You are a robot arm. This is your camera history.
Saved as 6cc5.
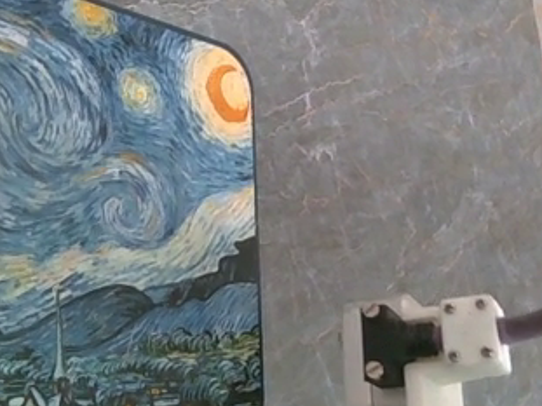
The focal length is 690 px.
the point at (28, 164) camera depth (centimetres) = 16.7
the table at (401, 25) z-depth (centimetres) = 47.1
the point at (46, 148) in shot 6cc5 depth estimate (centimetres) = 17.2
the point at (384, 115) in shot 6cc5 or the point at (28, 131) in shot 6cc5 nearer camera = point at (28, 131) in shot 6cc5
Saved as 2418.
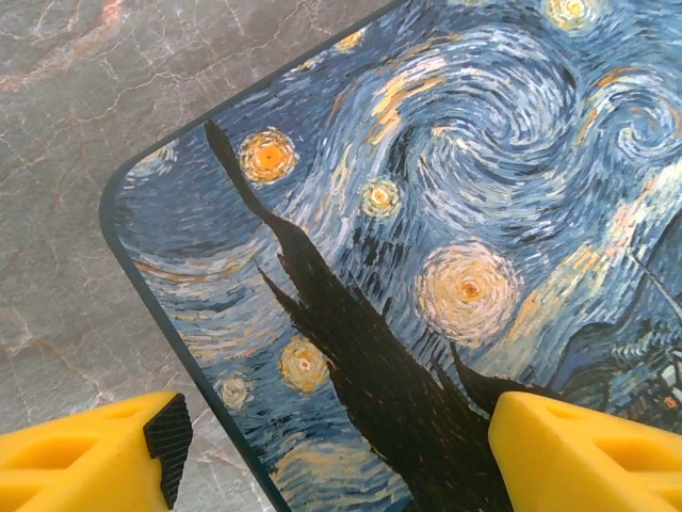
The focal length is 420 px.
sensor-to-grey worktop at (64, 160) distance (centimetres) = 16.9
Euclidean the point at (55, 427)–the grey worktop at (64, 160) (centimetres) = 13.3
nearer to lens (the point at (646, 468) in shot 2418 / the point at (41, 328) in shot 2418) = point at (646, 468) in shot 2418
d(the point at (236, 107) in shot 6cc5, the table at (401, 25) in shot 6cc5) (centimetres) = 28.0
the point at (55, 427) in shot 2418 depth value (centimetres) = 7.3
